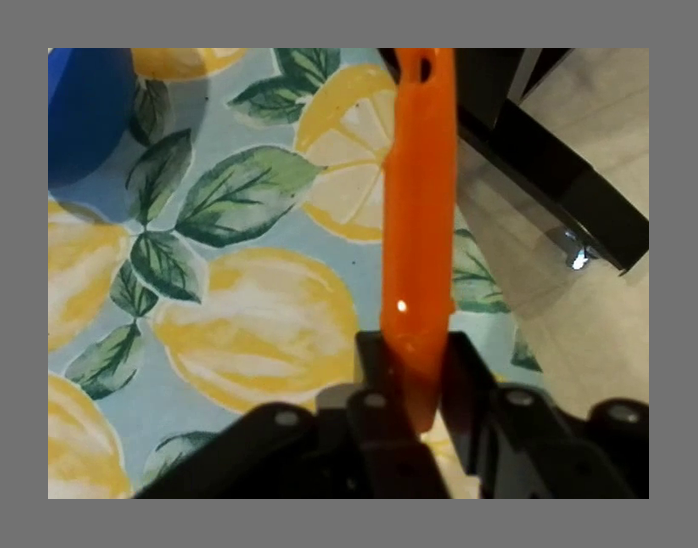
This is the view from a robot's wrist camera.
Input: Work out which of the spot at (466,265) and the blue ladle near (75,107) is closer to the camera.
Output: the blue ladle near (75,107)
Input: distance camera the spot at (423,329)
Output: 0.155 meters
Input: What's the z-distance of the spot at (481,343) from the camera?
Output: 0.241 meters
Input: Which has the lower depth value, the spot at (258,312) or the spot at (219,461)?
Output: the spot at (219,461)
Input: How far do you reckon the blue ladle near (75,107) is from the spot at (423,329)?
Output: 0.145 meters
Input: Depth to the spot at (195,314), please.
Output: 0.250 meters
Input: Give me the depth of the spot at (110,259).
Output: 0.255 meters
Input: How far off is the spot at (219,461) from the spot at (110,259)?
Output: 0.173 meters
